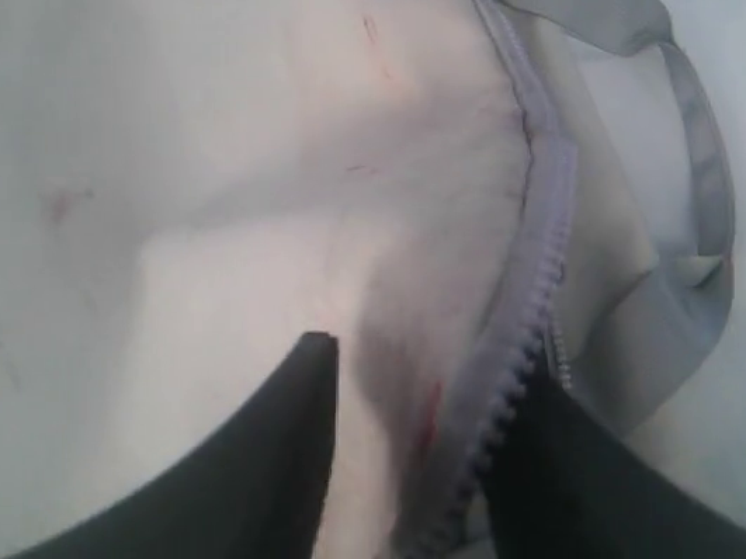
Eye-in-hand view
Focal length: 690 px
1. How far forward must the end effector still travel before its fingertips draw even with the pale webbing strap?
Roughly 13.3 centimetres
2. am i left of the pale webbing strap
Yes
